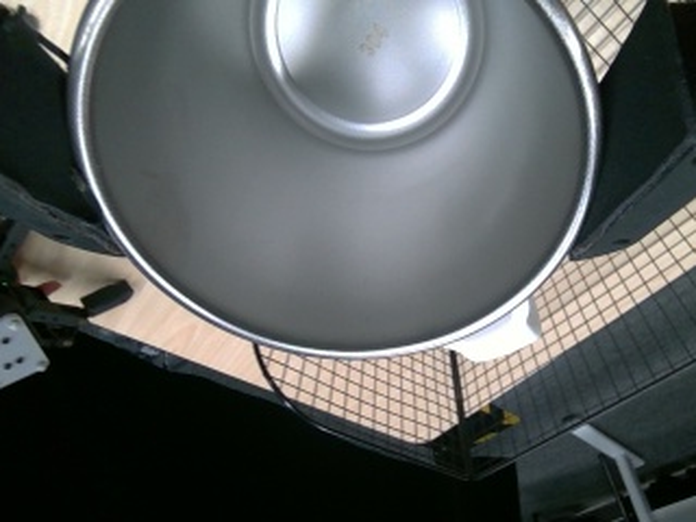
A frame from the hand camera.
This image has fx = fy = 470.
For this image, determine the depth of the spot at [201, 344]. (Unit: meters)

0.523 m.

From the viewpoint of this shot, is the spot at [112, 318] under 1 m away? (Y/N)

Y.

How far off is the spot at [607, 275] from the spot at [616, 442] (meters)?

1.763 m.

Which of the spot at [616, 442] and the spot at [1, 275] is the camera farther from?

The spot at [616, 442].

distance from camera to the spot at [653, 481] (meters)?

1.987 m.

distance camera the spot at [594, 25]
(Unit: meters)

0.289 m.

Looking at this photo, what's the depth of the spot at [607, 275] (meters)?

0.429 m.

